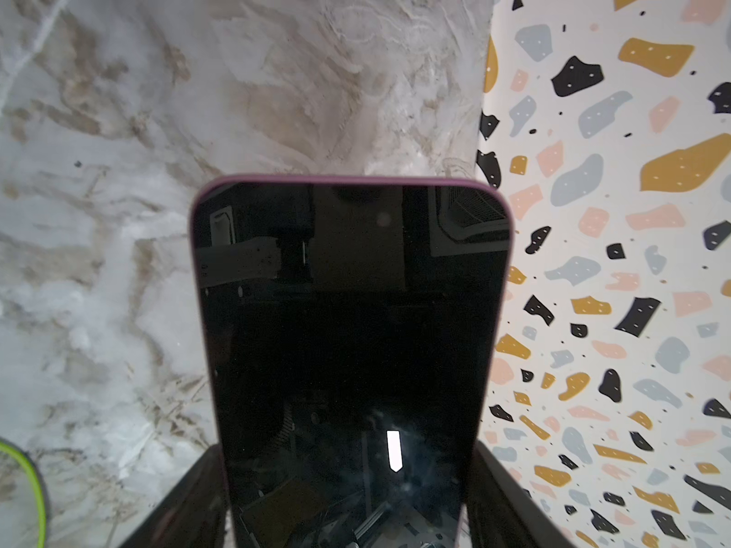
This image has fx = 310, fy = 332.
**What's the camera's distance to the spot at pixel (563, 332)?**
Approximately 0.447 meters.

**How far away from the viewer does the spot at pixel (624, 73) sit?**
Approximately 0.309 meters.

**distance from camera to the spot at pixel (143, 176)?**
Approximately 0.143 meters.

